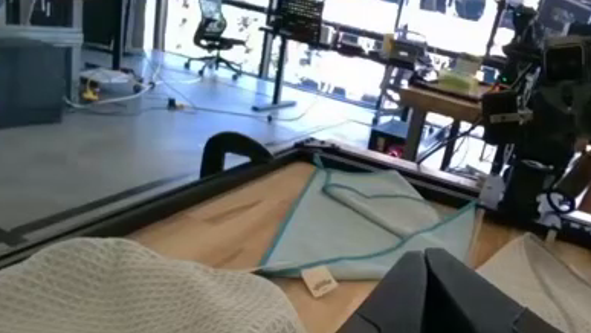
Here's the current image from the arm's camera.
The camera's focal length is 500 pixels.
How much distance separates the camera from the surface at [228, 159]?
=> 758 millimeters
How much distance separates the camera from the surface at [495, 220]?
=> 697 millimeters
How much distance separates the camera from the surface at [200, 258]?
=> 481 millimeters
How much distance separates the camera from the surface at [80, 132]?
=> 3508 millimeters
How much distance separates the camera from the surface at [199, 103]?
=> 4592 millimeters
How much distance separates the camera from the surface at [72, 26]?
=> 3804 millimeters
